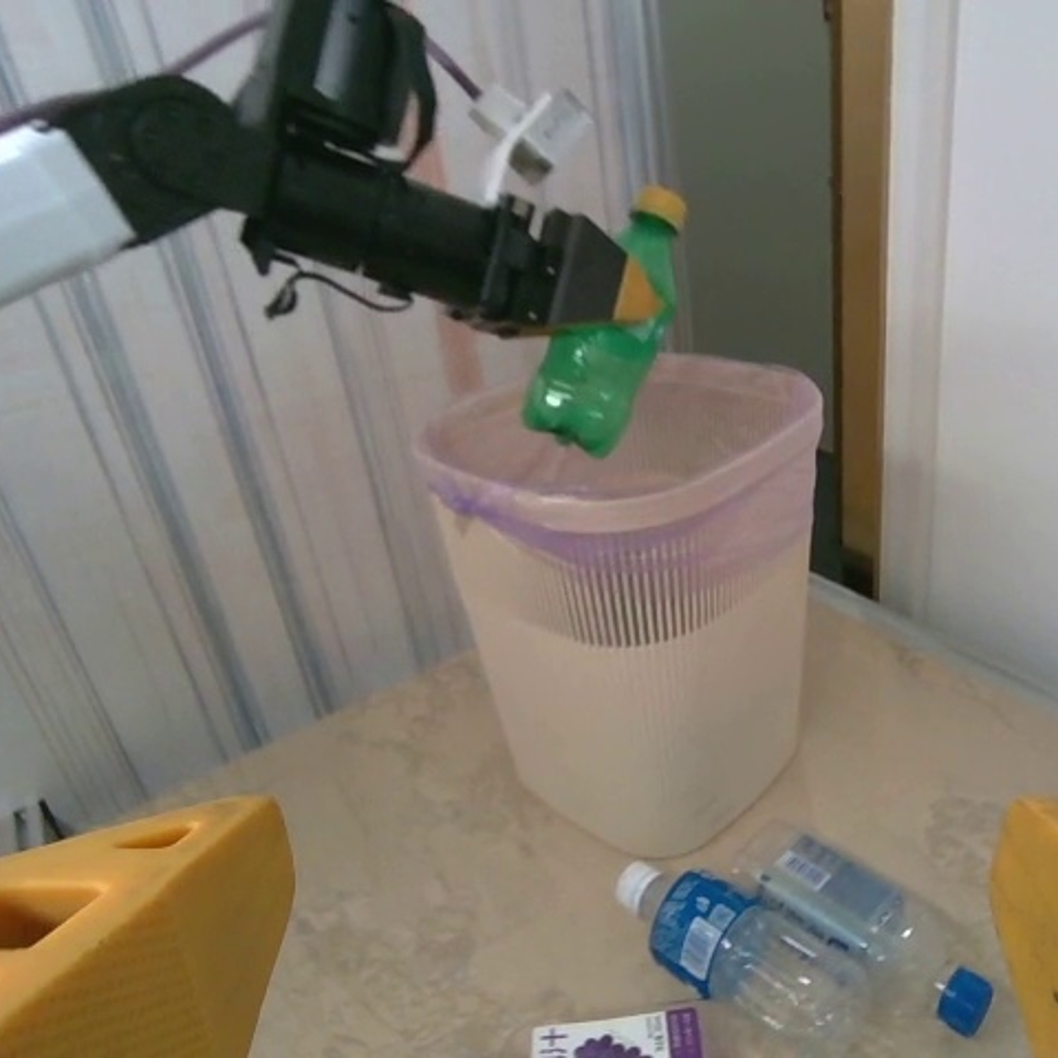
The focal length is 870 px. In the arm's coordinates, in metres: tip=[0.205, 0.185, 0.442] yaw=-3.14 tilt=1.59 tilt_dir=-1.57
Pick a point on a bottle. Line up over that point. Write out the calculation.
Bottle: pixel (591, 373)
Spot straight below the gripper: below the picture
Error right in the picture ≈ -0.035 m
Error up in the picture ≈ 0.406 m
Picture right, in the arm's axes = (cos(yaw), sin(yaw)) = (cos(-3.14), sin(-3.14)) = (-1.000, -0.002)
Picture up, in the arm's axes = (-sin(yaw), cos(yaw)) = (0.002, -1.000)
Move = error right × picture right + error up × picture up = -0.035 × (-1.000, -0.002) + 0.406 × (0.002, -1.000) = (0.036, -0.406) m
Goal = tip + move = (0.205, 0.185) + (0.036, -0.406) = (0.241, -0.221) m
Distance to move = √(0.036² + (-0.406)²) = 0.408 m
Lined up to begin with (within 0.02 m)? 0.408 ≥ 0.02, so no
